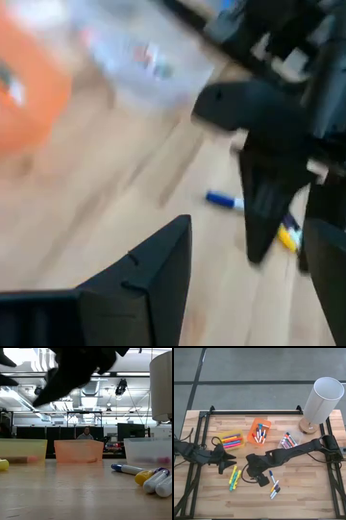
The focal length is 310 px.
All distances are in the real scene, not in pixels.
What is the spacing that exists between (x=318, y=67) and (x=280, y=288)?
243 mm

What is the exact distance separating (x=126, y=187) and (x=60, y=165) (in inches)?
2.55

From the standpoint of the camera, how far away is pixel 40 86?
35.7 cm

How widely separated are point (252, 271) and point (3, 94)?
0.31 metres

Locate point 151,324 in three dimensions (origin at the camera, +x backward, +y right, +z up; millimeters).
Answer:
(-64, -4, -31)

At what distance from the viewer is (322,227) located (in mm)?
88

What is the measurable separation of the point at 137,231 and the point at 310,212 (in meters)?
0.16

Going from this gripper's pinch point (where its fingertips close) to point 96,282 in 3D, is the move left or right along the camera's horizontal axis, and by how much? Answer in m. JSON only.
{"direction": "left", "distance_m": 0.043}

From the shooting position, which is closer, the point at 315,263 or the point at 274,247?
the point at 315,263

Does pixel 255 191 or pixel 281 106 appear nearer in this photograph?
pixel 281 106

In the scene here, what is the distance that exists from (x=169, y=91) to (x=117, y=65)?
0.07 metres

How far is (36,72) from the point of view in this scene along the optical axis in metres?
0.35

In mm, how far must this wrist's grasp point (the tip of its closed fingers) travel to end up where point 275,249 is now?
281

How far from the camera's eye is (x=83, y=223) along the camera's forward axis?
11.33 inches

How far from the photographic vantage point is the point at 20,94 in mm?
341

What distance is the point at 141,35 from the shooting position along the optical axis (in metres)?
0.50

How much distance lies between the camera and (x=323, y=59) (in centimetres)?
18.1

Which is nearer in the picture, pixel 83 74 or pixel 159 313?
pixel 159 313

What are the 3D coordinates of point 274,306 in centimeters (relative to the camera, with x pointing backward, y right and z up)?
(-31.0, 10.5, -13.9)

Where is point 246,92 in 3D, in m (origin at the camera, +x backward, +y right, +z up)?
(-0.144, 0.035, 0.038)

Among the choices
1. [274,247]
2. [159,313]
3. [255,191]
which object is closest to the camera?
[159,313]

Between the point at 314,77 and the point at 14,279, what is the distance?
248mm

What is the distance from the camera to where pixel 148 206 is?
1.070 ft

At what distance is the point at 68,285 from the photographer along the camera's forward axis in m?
0.25

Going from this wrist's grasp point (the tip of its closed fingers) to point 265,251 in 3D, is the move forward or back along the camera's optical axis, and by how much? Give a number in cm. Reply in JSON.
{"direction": "forward", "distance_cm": 7.8}

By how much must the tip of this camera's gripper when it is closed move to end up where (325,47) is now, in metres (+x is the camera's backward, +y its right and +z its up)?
(-0.076, 0.067, 0.099)

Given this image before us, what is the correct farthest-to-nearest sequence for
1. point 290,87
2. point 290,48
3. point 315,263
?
1. point 290,48
2. point 290,87
3. point 315,263
